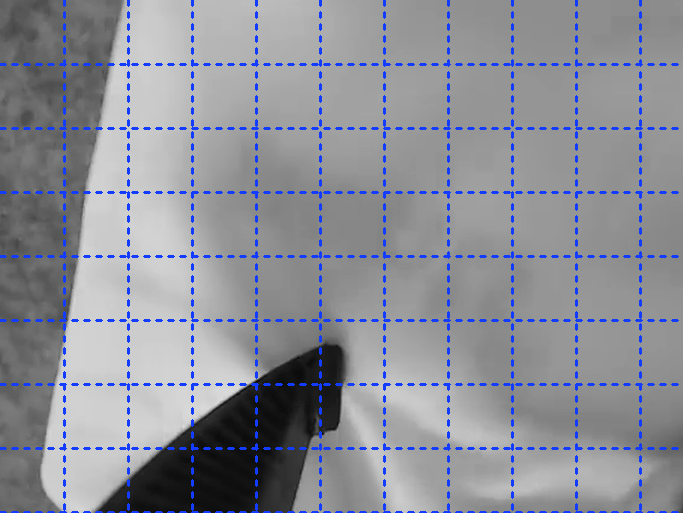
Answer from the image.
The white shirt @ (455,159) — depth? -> Approximately 10.7 centimetres
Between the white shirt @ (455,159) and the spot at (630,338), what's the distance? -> Approximately 5.1 centimetres
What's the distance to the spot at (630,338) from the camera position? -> Approximately 10.9 centimetres
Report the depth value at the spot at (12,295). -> Approximately 13.5 centimetres
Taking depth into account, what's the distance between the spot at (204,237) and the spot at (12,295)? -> Approximately 5.1 centimetres
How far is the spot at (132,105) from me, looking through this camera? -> Approximately 11.6 centimetres
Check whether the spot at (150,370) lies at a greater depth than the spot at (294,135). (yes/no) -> Yes
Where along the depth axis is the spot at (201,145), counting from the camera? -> Approximately 11.6 centimetres
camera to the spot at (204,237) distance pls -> Approximately 12.4 centimetres
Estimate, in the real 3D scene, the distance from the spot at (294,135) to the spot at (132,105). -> Approximately 3.4 centimetres
